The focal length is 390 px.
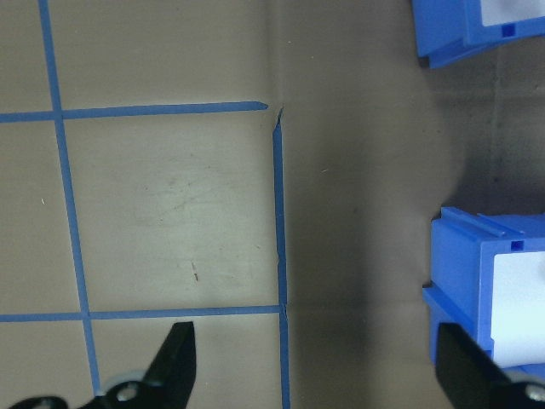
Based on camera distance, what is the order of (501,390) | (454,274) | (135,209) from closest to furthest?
(501,390) → (454,274) → (135,209)

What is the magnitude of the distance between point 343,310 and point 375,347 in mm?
63

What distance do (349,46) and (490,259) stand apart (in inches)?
10.03

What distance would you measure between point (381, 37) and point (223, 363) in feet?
1.388

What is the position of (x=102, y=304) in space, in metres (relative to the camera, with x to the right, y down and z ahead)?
(-0.211, 0.122, 0.480)

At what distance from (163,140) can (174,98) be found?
0.048 meters

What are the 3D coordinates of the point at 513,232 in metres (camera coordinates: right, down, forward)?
(0.212, 0.024, 0.351)

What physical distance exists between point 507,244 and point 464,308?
0.084 metres

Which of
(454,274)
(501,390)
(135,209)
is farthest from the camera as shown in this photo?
(135,209)

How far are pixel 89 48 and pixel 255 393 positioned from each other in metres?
0.450

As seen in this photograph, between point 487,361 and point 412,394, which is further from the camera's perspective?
point 412,394

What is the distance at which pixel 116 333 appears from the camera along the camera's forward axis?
1.598ft

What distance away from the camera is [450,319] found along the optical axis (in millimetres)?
400

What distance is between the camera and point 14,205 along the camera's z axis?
0.459m

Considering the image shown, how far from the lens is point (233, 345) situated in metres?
0.488

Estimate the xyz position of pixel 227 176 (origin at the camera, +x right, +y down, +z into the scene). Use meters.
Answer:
(-0.055, -0.032, 0.449)

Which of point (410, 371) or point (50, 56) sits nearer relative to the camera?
point (50, 56)

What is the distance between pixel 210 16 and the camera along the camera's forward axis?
41.7 centimetres

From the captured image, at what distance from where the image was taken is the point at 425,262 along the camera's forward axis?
46.5cm

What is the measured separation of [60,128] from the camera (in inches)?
17.38

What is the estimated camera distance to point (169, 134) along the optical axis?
441mm

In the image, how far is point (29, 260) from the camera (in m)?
0.471

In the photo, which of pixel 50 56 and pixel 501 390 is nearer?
pixel 501 390
